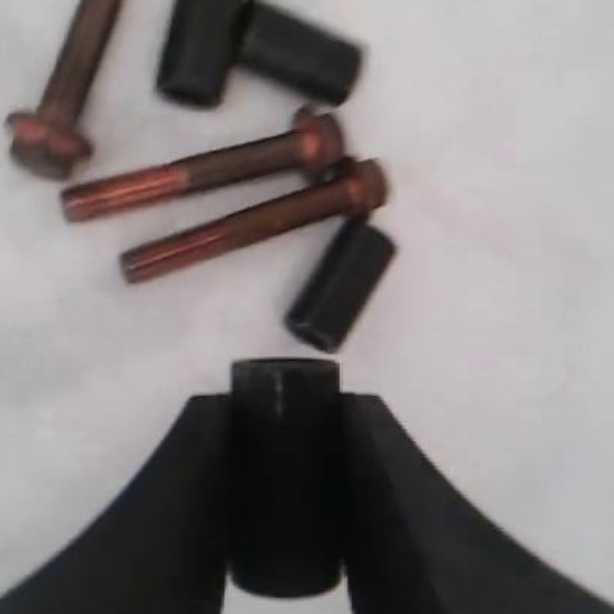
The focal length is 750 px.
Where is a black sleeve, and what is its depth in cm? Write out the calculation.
Position in the image: (285, 488)
Endpoints: (283, 598), (288, 358)
Size in pixels = √((288 − 283)² + (598 − 358)²) = 240 px
Real size ≈ 3.1 cm
Distance = focal length × real size / size in pixels = 750 × 3.1 / 240 = 9.7 cm
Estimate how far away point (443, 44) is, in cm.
20.7
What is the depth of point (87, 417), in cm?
17.4
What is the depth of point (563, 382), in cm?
22.4
